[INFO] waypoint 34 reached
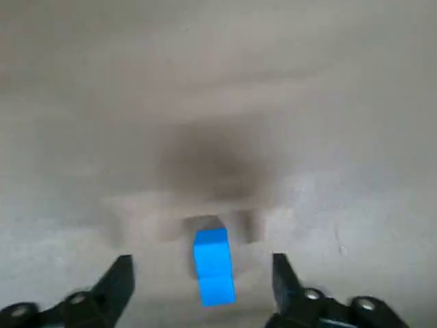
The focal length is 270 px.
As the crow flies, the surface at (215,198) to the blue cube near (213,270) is 0.04 m.
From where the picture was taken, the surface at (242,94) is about 0.15 m away.
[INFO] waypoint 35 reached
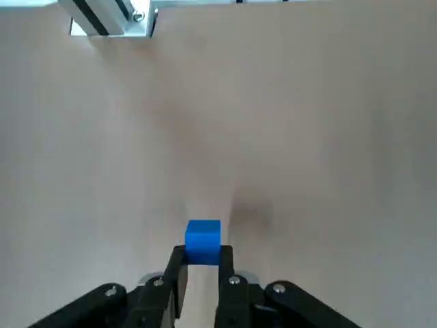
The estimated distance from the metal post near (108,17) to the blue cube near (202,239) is 0.21 m.
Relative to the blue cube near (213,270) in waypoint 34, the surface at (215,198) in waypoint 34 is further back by 0.02 m.
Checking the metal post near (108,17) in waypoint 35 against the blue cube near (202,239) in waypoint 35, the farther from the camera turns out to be the metal post.
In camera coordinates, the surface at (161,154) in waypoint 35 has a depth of 0.22 m.
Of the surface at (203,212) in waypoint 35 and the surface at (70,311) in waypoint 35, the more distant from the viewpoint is the surface at (203,212) in waypoint 35.
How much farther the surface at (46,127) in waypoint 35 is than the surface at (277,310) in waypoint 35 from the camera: 0.14 m.
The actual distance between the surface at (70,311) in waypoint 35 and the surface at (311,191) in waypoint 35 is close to 0.17 m.
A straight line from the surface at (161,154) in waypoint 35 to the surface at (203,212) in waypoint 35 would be 0.06 m long.
